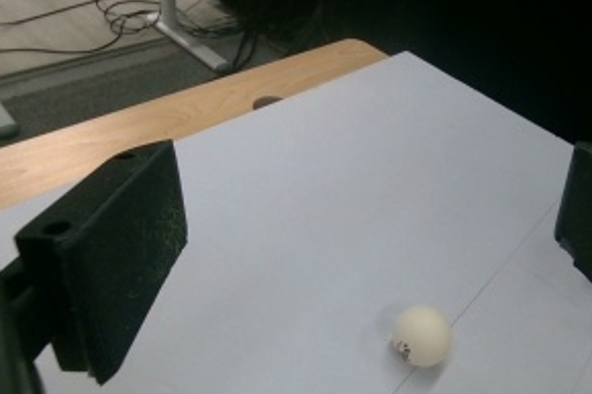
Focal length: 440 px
- check: width of the white ball at (423, 327) < 0.06 m?
= Yes.
- The white ball at (423, 327) is how far from the camera in meters? Leave out the unit.
= 0.289
